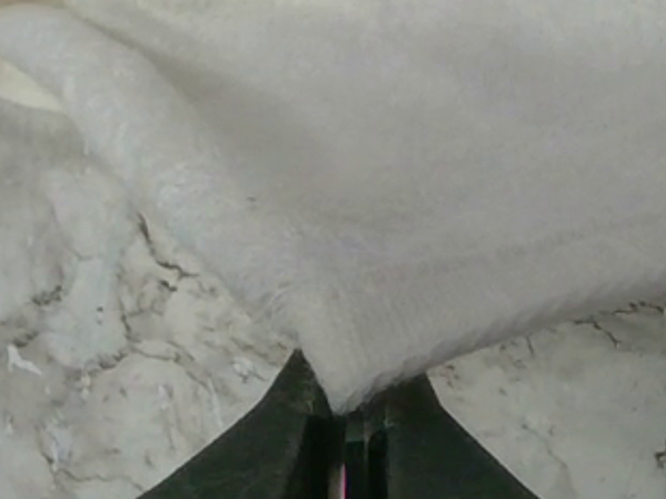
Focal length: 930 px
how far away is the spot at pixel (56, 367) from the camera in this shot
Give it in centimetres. About 34.0 centimetres
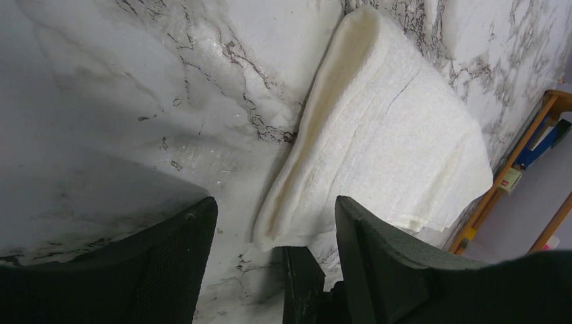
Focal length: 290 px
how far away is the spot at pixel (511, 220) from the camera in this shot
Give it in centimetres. About 82.9 centimetres
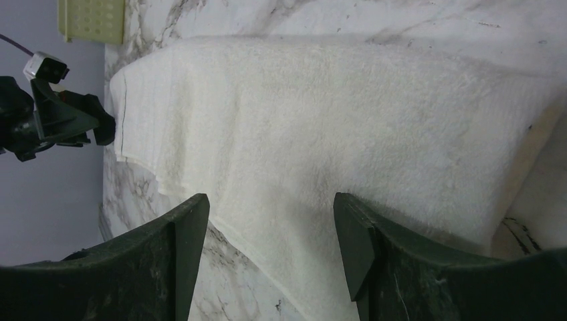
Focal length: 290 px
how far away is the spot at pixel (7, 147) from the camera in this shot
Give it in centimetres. About 49.5 centimetres
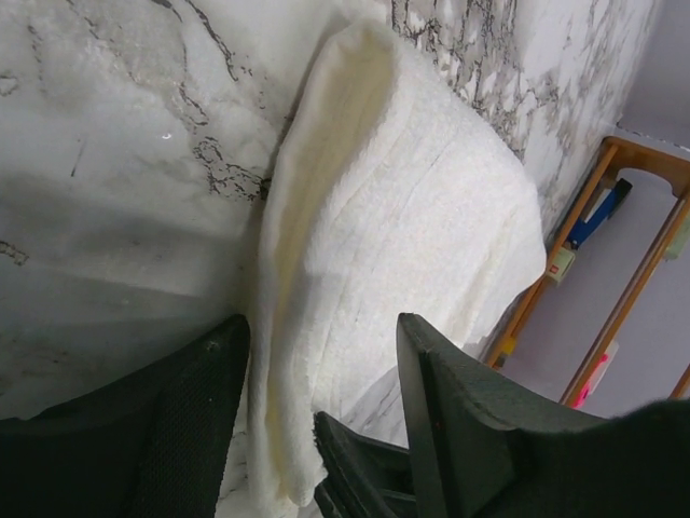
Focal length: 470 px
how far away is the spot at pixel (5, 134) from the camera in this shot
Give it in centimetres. About 7.1 centimetres
